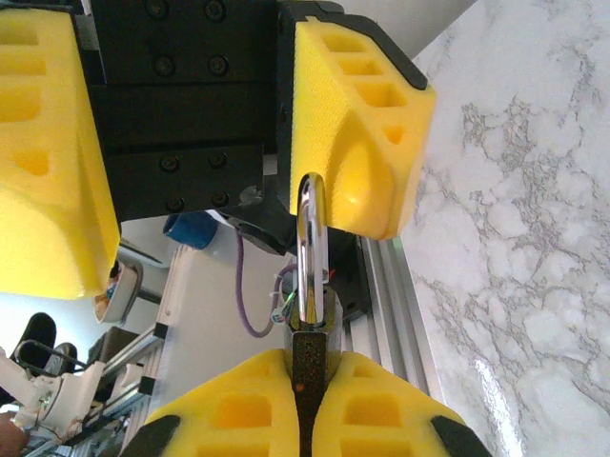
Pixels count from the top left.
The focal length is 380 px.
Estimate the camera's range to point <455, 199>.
346 mm.
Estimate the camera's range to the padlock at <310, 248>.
75 mm.
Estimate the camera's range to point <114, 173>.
119 mm.
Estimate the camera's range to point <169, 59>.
112 mm.
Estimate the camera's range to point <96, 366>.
868 mm.
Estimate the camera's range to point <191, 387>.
574 mm.
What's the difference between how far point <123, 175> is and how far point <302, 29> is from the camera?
20 mm.
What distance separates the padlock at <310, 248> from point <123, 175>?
78 mm.
